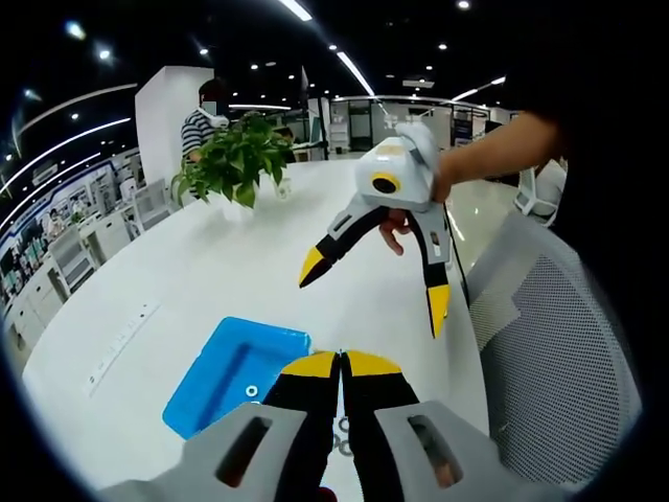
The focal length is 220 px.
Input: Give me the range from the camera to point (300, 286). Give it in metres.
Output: 0.257 m
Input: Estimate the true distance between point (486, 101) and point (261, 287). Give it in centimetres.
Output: 691.2 cm
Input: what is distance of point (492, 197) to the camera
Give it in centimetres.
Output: 316.4 cm
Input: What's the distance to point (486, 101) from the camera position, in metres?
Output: 3.969 m
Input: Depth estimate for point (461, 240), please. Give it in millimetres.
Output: 2007 mm
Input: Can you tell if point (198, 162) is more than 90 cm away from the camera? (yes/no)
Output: no
